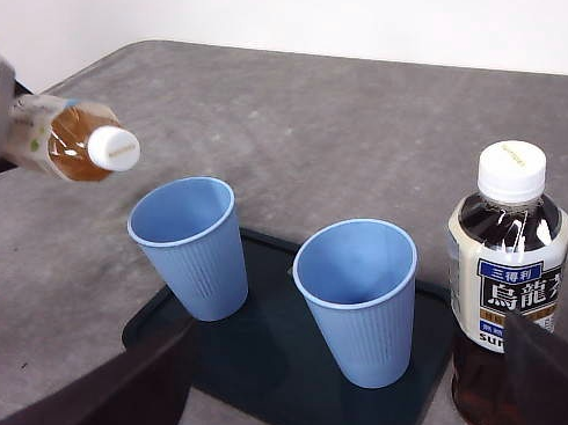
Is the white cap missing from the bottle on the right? No, it is in place.
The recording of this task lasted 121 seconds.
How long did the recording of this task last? 121 seconds
What is the dark tray at x=260, y=364's position relative to the fingertips, in the tool frame? No need to be exact. Answer in a sentence. Go 72 mm left, 196 mm down and 238 mm forward.
What is the current distance between the fingertips and the dark oolong tea bottle at x=508, y=277? No need to be exact. Tell me briefly. 154 mm, roughly.
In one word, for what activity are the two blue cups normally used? Drinking
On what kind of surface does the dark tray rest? A flat grey surface
